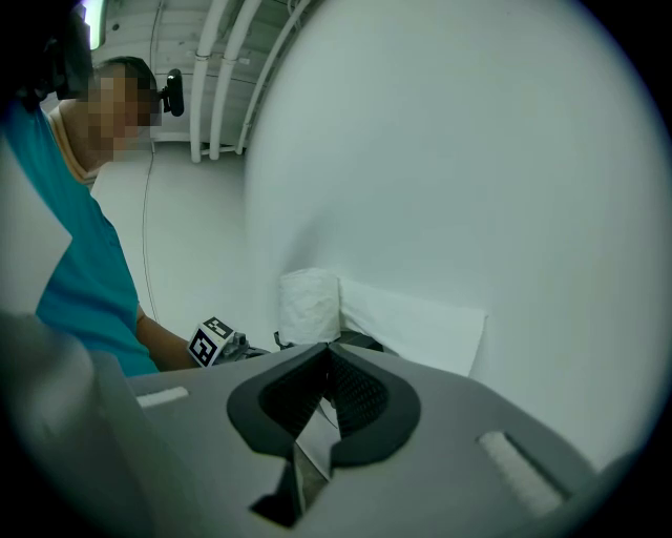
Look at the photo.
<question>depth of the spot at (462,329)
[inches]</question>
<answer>5.2 inches</answer>
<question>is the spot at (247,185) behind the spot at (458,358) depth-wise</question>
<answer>yes</answer>
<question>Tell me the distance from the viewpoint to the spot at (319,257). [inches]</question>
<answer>13.0 inches</answer>
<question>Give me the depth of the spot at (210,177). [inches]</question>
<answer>43.9 inches</answer>
